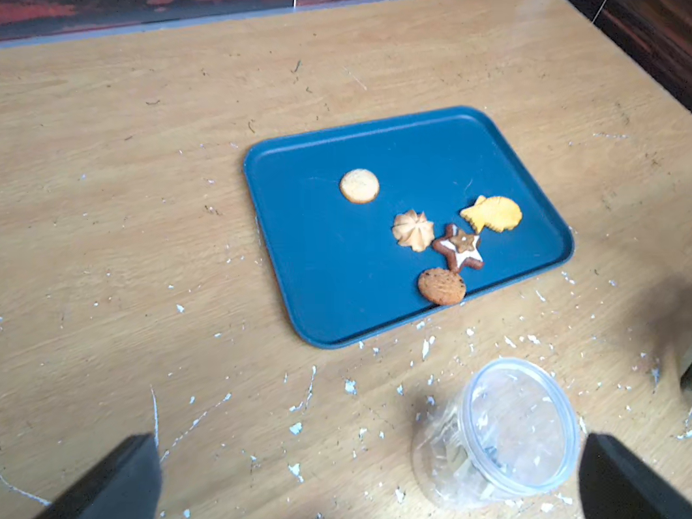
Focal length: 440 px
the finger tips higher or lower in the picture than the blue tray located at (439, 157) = lower
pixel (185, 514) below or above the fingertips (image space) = below
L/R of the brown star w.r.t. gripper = right
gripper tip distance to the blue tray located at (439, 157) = 0.431 m
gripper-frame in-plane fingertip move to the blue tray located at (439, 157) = right by 0.090 m, then down by 0.090 m
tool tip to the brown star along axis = 0.300 m
